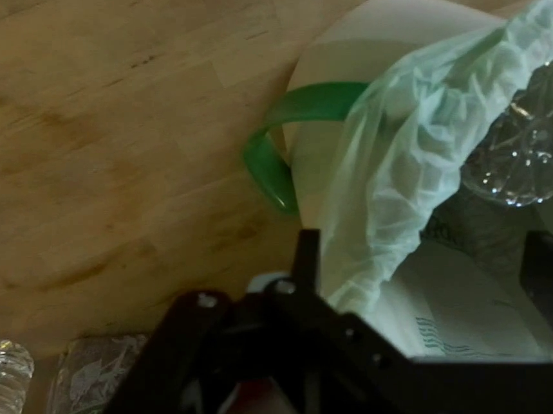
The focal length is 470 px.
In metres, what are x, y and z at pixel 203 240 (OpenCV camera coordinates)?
(-0.064, 0.030, 0.434)

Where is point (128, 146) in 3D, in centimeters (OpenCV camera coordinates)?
(-11.0, -4.6, 37.0)

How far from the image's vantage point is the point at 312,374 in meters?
0.099

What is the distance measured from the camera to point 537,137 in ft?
0.603

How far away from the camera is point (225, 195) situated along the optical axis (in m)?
0.411

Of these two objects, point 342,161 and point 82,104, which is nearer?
point 342,161

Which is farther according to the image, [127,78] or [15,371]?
[15,371]

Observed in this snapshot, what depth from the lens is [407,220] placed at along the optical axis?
6.24 inches

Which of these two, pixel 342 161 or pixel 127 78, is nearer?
pixel 342 161

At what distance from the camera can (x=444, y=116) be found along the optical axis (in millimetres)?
153

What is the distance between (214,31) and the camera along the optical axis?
0.331 metres

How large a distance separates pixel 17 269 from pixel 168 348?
37.1cm

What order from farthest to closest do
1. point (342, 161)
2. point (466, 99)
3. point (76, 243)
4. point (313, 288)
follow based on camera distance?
point (76, 243) → point (342, 161) → point (466, 99) → point (313, 288)

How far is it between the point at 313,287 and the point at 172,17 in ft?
0.845

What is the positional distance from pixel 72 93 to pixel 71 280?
0.174 meters

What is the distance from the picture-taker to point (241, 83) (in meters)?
0.355

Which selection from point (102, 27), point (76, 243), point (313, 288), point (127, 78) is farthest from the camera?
point (76, 243)

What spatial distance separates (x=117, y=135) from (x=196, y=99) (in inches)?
2.50

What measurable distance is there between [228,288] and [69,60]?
24.7 centimetres

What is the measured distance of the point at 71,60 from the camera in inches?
12.92

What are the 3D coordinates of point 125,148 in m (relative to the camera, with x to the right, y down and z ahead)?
(-0.112, -0.044, 0.370)

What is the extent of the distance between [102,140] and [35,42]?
76 mm

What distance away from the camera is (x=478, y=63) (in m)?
0.152
